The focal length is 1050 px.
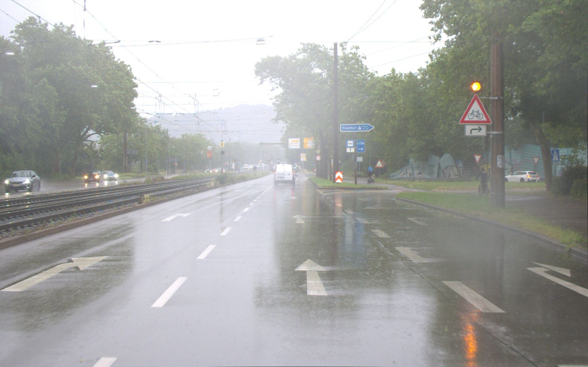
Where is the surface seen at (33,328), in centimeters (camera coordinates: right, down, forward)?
(-246, 141, 996)

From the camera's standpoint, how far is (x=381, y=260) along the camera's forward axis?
77.4 metres

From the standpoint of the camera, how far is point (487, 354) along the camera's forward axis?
119ft

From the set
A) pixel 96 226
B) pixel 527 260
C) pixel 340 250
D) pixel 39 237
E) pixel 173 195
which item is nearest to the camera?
pixel 39 237

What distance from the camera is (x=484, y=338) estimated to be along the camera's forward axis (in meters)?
36.4

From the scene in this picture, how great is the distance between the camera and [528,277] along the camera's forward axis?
35801 mm

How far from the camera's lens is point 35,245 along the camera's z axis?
19736 millimetres

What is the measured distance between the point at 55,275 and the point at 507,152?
24278 millimetres

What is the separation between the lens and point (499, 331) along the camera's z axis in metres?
36.1

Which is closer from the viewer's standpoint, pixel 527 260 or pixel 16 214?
pixel 16 214

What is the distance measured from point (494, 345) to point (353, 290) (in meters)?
41.3

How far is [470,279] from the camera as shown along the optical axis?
36.6 metres

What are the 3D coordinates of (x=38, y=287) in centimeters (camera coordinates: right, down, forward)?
(-320, 136, 1324)

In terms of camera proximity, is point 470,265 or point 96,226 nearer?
point 96,226

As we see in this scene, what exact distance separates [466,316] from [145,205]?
1172 cm

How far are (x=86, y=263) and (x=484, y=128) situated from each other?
2245 centimetres

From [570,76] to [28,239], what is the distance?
2537 cm

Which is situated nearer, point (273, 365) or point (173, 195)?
point (273, 365)

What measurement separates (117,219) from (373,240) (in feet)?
165

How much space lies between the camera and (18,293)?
1263 cm

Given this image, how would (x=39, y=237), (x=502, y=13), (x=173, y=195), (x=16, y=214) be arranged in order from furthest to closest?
1. (x=173, y=195)
2. (x=502, y=13)
3. (x=16, y=214)
4. (x=39, y=237)

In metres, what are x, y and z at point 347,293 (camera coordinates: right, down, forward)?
(4.05, 8.31, 77.24)

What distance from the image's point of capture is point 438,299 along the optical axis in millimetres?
36450
